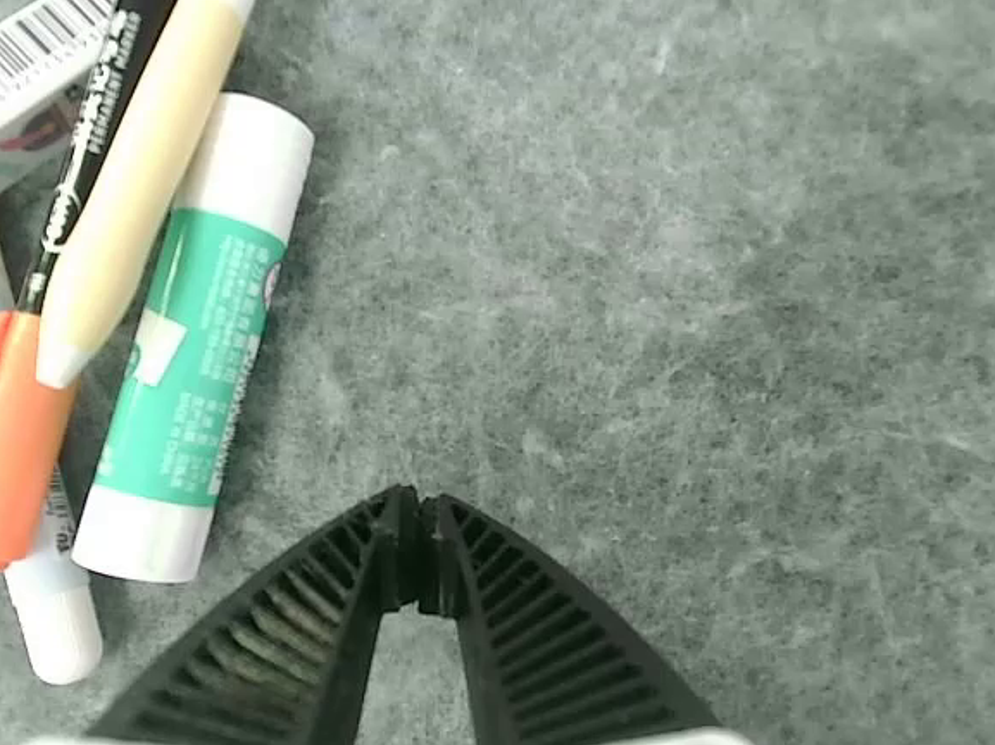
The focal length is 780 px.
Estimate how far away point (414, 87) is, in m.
0.148
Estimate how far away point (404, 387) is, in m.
0.141
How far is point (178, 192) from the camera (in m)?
0.128
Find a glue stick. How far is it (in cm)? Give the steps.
Location: (192, 369)
Edges: (129, 578), (267, 104)
Span in pixels = √((267 − 129)² + (578 − 104)²) = 494 px
Real span ≈ 8.0 cm
Depth = focal length × real span / span in pixels = 780 × 8.0 / 494 = 12.6 cm
